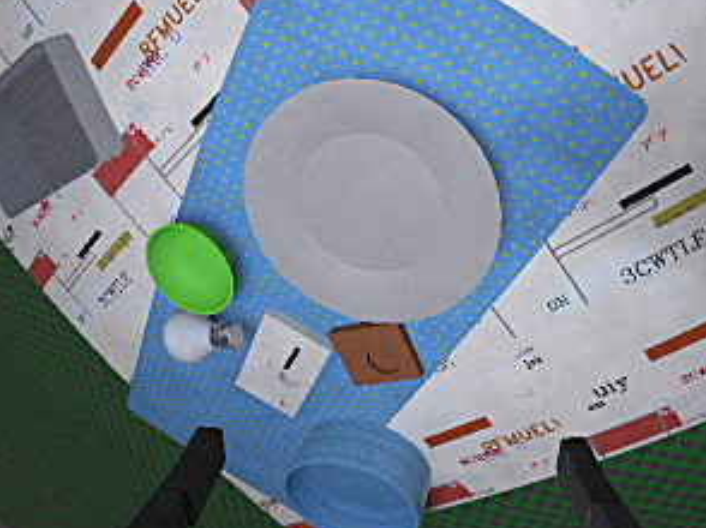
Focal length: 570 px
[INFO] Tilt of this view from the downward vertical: 36 deg
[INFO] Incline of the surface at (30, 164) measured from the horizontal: 0 deg
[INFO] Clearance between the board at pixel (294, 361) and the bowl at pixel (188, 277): 1.4 in
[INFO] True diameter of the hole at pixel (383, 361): 1.3 in
